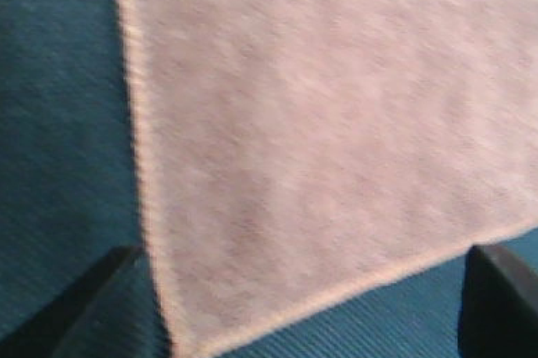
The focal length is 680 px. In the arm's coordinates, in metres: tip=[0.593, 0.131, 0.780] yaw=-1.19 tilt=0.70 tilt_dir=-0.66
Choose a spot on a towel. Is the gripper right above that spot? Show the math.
Towel: pixel (419, 50)
Where the gripper would land: (175, 242)
Offset right in the picture ≈ 0.088 m
Offset up in the picture ≈ 0.050 m
Picture right, in the arm's axes = (cos(yaw), sin(yaw)) = (cos(-1.19), sin(-1.19)) = (0.372, -0.928)
Picture up, in the arm's axes = (-sin(yaw), cos(yaw)) = (0.928, 0.372)
Move = offset right × picture right + offset up × picture up = 0.088 × (0.372, -0.928) + 0.050 × (0.928, 0.372) = (0.079, -0.063) m
Target = tip + move = (0.593, 0.131) + (0.079, -0.063) = (0.672, 0.068) m
Distance to move = √(0.079² + (-0.063)²) = 0.101 m
Lined up (within 0.02 m)? 0.101 ≥ 0.02, so no
